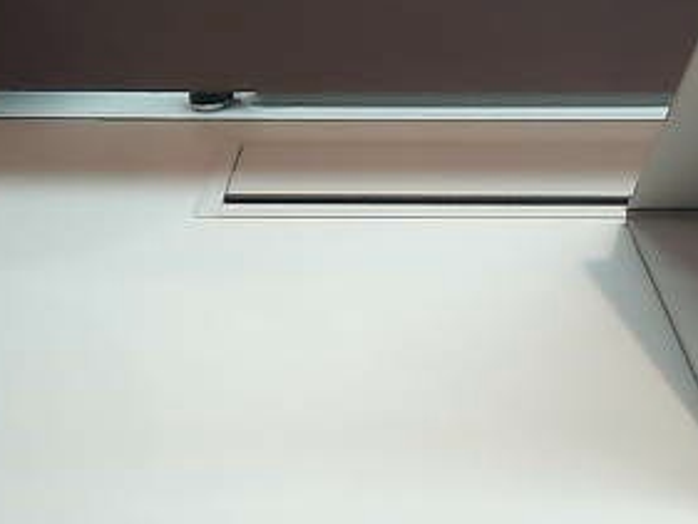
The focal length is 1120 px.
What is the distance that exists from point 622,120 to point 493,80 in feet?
0.29

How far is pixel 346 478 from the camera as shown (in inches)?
15.36

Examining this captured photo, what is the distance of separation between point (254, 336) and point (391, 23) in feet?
0.94

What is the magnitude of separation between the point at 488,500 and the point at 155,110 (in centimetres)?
43.1

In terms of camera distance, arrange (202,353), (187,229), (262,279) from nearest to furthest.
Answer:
(202,353), (262,279), (187,229)

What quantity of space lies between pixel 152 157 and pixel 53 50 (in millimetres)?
105

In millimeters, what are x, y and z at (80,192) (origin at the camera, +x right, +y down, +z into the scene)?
(-147, -38, 626)

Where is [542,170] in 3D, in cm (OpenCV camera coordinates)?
(11.2, -5.3, 64.8)

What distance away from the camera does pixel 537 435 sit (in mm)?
410

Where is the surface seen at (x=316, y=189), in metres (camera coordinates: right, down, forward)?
(-0.018, -0.040, 0.625)

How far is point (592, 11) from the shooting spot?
26.99 inches

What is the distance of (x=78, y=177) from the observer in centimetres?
64.9

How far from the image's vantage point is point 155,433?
16.38 inches

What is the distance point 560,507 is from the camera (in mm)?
374

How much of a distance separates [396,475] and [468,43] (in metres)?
0.38

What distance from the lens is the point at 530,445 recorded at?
0.41m

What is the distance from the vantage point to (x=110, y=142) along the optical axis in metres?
0.70

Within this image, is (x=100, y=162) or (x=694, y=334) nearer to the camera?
(x=694, y=334)

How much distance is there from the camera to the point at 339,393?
43.9 centimetres

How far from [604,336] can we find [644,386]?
0.04 meters

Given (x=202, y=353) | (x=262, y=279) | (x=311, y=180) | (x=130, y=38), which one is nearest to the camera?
(x=202, y=353)

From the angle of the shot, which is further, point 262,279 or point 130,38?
point 130,38

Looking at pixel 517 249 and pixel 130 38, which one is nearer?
pixel 517 249
